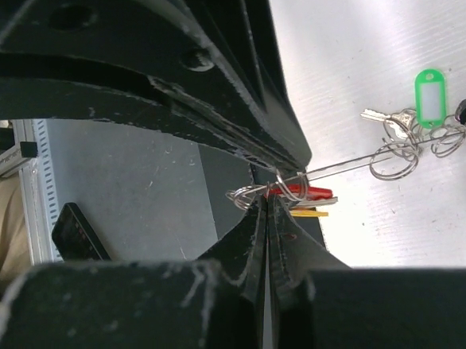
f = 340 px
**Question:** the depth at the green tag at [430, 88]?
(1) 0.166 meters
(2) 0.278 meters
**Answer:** 2

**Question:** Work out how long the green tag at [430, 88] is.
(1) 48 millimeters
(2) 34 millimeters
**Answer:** 1

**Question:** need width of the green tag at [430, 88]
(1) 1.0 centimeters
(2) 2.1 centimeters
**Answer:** 2

